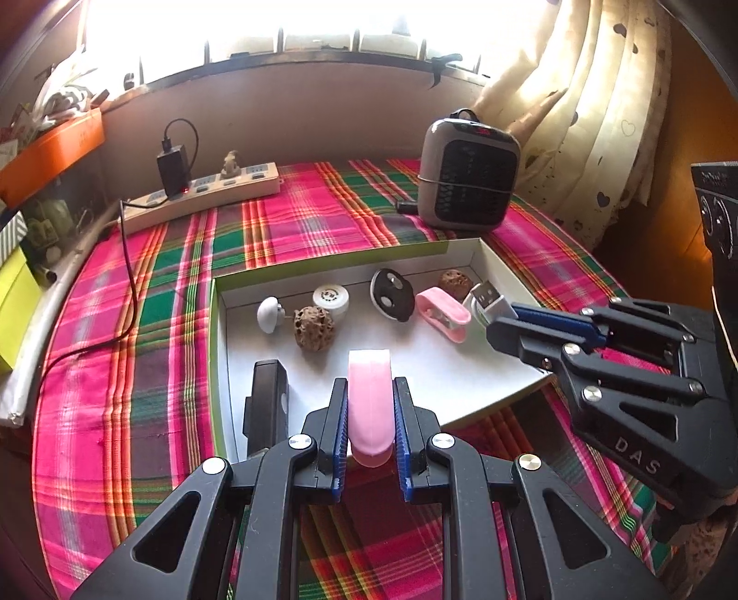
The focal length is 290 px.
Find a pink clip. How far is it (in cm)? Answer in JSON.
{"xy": [439, 309], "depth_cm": 21.0}
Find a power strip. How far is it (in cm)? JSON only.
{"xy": [259, 180], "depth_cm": 33.8}
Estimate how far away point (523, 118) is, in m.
0.41
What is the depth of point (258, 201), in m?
0.34
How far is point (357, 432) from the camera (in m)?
0.10
